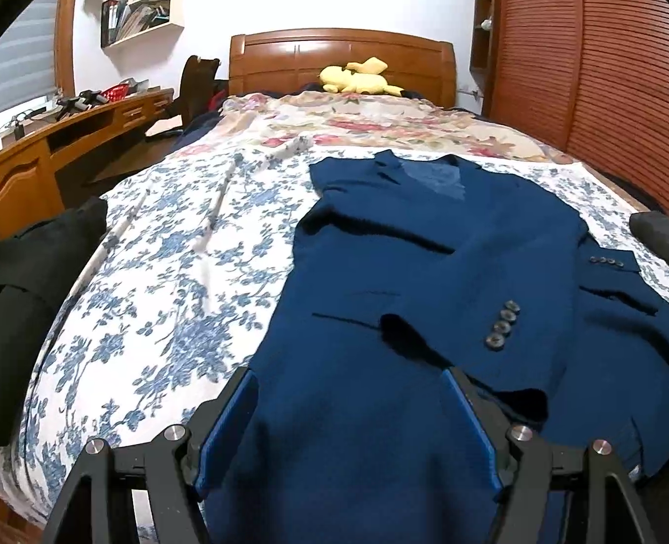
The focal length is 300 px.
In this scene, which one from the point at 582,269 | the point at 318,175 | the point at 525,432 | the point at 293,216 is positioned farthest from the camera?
the point at 318,175

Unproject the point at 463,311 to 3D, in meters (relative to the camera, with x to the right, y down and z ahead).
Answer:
(0.087, 0.026, 0.191)

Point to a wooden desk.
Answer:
[36,163]

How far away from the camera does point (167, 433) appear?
0.219 feet

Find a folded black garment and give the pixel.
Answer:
(16, 300)

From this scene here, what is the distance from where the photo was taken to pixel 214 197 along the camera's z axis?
1.300ft

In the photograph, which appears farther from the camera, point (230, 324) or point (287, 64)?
point (287, 64)

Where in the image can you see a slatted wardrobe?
[601,74]

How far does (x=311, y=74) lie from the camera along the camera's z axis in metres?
1.553

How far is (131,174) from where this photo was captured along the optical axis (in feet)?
3.142

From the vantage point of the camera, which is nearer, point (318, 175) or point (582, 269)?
point (582, 269)

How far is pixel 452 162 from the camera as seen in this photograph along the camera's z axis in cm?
56.6

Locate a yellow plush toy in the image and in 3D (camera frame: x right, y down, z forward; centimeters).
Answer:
[356, 79], at (10.6, -108.1, 145.8)

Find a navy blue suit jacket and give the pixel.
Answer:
(405, 300)

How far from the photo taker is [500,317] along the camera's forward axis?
0.621 feet

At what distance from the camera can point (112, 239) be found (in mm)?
333

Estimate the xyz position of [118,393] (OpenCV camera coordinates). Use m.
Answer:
(-0.145, 0.076, 0.152)

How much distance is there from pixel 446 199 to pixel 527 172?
423mm

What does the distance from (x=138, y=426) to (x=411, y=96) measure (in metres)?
1.809

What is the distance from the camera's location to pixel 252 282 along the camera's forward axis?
0.269m

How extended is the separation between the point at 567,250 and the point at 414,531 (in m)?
0.284

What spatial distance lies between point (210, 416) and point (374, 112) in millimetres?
1505

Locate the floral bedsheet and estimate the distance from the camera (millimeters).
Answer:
(169, 281), 272 millimeters
